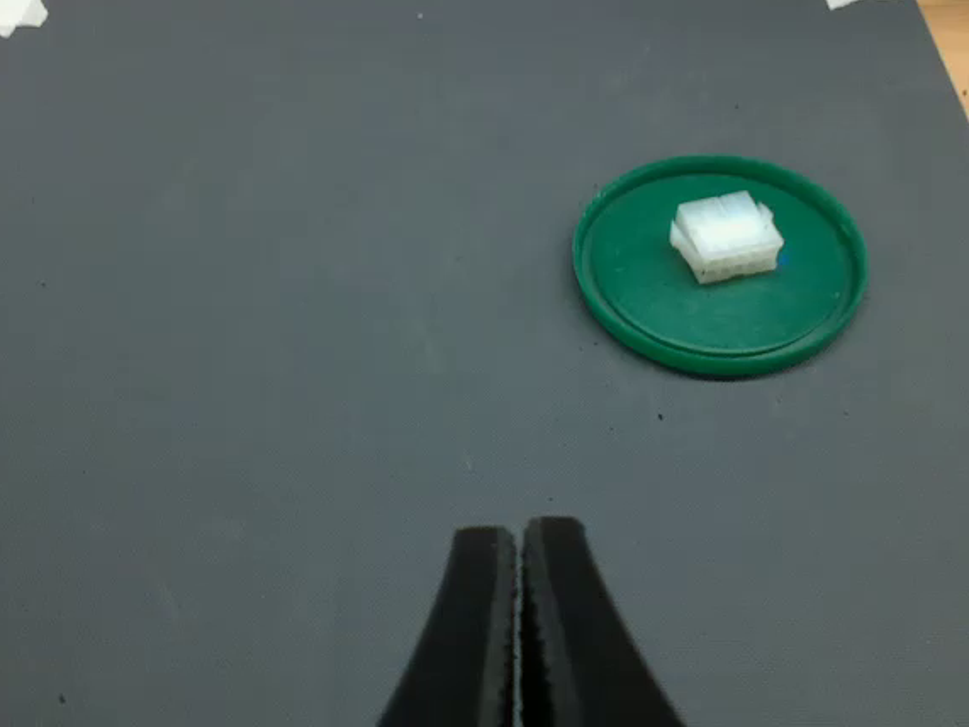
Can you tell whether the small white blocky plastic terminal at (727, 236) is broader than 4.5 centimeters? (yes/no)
No.
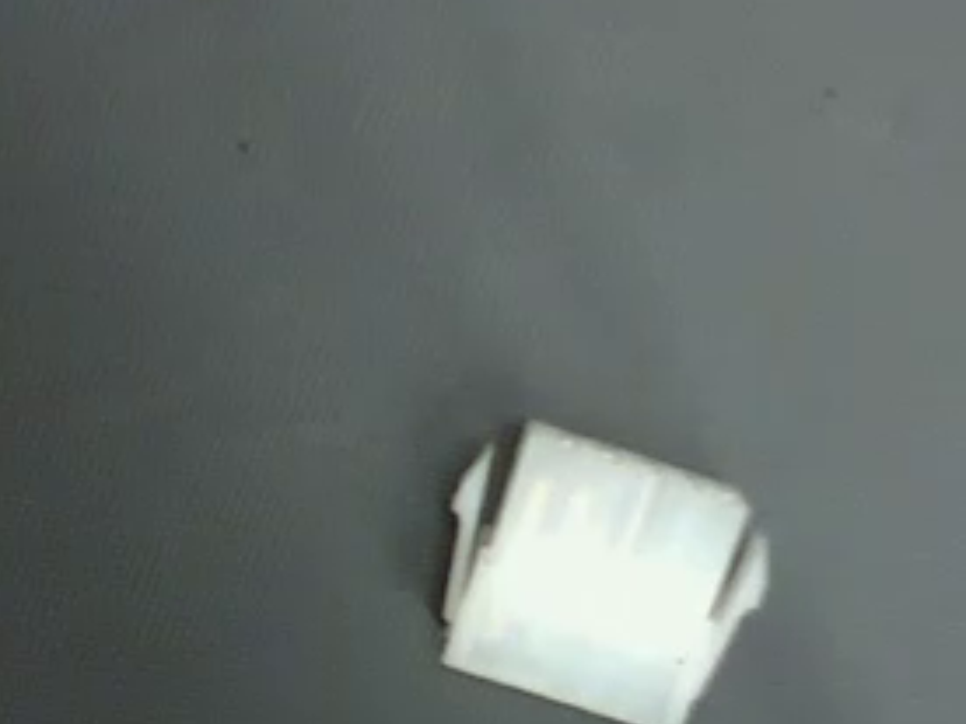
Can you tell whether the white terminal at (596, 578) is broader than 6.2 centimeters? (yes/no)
No.
